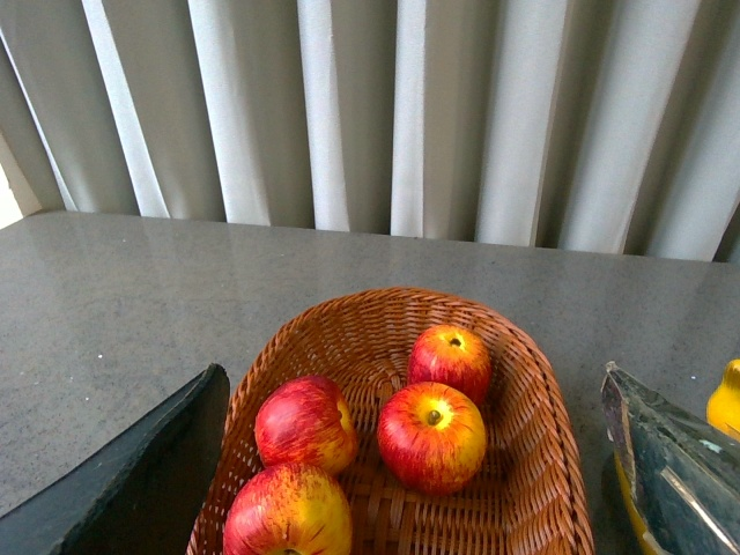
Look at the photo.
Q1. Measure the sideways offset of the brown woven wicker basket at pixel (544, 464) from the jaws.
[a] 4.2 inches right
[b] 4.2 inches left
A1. a

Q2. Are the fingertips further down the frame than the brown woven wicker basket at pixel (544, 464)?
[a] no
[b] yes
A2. a

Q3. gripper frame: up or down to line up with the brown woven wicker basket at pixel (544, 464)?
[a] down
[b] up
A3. a

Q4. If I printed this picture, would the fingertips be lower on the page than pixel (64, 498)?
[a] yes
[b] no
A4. b

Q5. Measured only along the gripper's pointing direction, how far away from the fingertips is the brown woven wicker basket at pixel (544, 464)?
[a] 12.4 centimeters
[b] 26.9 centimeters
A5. a

